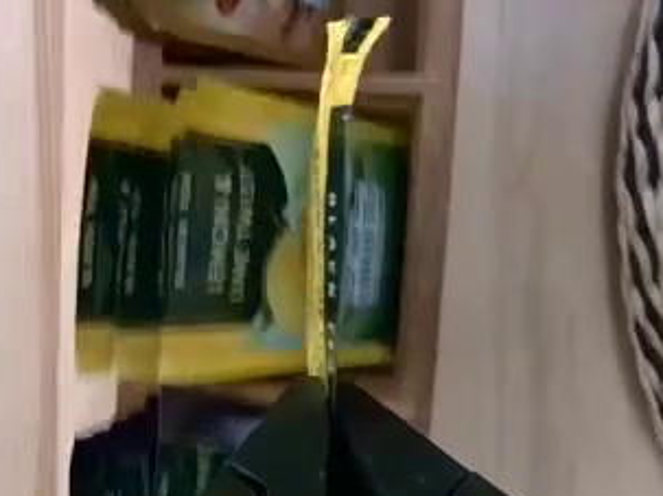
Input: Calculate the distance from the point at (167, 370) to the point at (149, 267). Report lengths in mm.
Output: The point at (167, 370) and the point at (149, 267) are 24 mm apart.
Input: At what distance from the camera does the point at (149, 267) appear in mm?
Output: Relative to the camera, the point at (149, 267) sits at a depth of 156 mm.
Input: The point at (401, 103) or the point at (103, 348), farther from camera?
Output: Depth comparison of the point at (401, 103) and the point at (103, 348): the farther is the point at (401, 103).
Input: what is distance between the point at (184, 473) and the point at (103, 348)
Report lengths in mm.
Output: The 3D distance between the point at (184, 473) and the point at (103, 348) comes to 34 mm.
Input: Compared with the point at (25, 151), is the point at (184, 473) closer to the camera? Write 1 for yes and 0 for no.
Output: 1
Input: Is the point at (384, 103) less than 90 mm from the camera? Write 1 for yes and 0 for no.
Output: 0
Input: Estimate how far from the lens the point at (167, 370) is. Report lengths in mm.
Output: The point at (167, 370) is at a depth of 156 mm.
